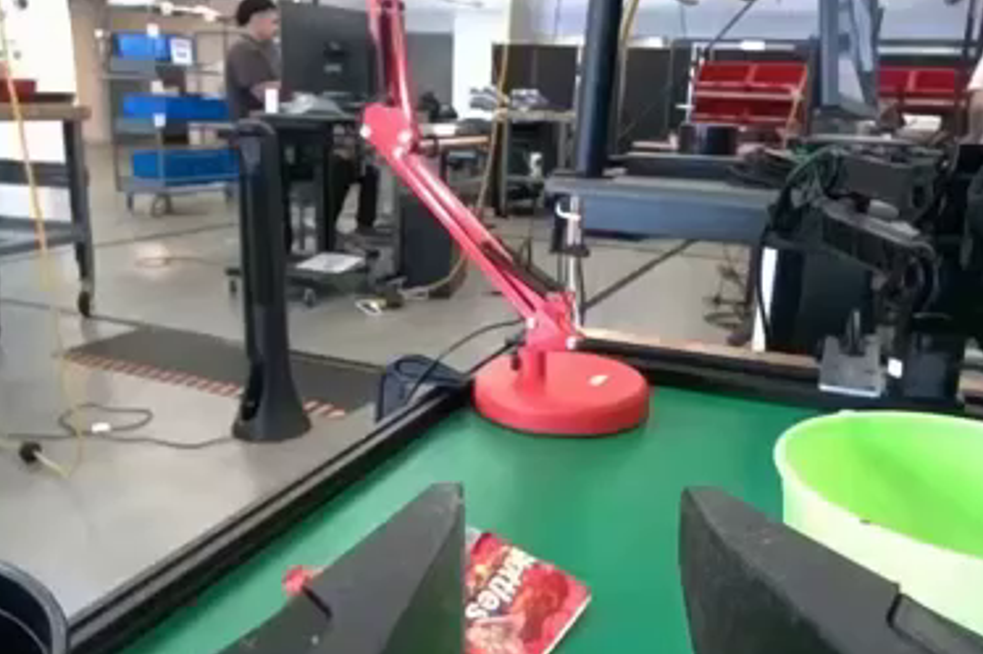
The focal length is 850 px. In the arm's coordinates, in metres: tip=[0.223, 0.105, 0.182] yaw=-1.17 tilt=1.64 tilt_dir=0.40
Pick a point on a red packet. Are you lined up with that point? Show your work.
Red packet: at (524, 589)
Where the gripper would land if lowered vertically: below the picture
Error right in the picture ≈ 0.004 m
Error up in the picture ≈ 0.266 m
Picture right, in the arm's axes = (cos(yaw), sin(yaw)) = (cos(-1.17), sin(-1.17)) = (0.390, -0.921)
Picture up, in the arm's axes = (-sin(yaw), cos(yaw)) = (0.921, 0.390)
Move = error right × picture right + error up × picture up = 0.004 × (0.390, -0.921) + 0.266 × (0.921, 0.390) = (0.247, 0.100) m
Goal = tip + move = (0.223, 0.105) + (0.247, 0.100) = (0.470, 0.205) m
Length of the move = √(0.247² + 0.100²) = 0.266 m
Lined up (within 0.02 m)? 0.266 ≥ 0.02, so no
